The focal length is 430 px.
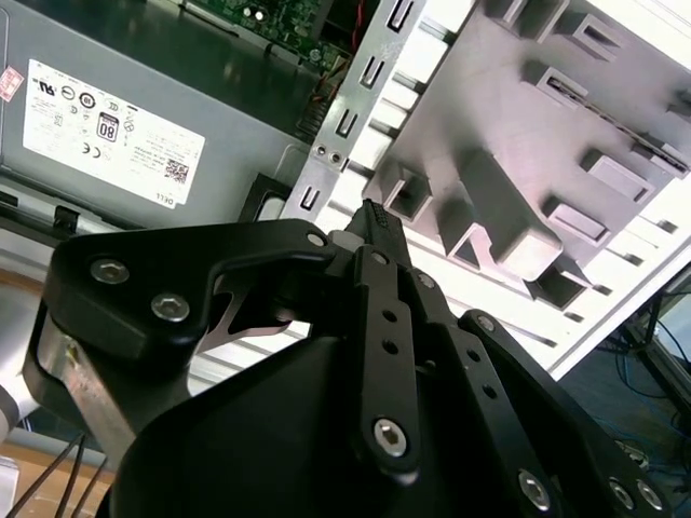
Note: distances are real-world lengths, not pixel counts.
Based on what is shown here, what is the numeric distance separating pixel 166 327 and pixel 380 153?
0.305 metres

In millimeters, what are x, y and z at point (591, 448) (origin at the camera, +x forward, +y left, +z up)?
(85, -49, -39)

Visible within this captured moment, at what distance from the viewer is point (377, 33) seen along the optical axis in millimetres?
155

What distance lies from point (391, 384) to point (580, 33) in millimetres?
300

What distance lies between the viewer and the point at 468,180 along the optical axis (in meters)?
0.342

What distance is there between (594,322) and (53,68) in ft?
1.603

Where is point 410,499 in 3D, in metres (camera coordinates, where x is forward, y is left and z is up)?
(0.064, -0.010, -0.037)

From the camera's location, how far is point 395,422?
0.069 metres

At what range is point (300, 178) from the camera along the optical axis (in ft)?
0.616

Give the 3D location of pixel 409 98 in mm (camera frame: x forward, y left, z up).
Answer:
(331, -51, 122)

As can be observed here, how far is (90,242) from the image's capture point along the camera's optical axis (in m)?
0.081

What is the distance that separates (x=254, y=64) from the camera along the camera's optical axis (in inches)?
10.48

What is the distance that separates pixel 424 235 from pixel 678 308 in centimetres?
127.4

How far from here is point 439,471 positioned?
2.83 inches

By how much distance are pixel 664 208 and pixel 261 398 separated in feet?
1.401

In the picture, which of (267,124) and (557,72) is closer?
(267,124)

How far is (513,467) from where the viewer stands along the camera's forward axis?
68 mm

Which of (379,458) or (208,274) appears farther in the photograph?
(208,274)

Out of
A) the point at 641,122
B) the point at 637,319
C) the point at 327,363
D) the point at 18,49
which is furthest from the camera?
the point at 637,319

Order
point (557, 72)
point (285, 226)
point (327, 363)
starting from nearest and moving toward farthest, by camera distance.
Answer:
point (327, 363)
point (285, 226)
point (557, 72)

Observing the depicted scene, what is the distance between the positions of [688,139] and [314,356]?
38.7cm

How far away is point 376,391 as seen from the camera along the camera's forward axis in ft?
0.238

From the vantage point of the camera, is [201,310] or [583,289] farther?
[583,289]
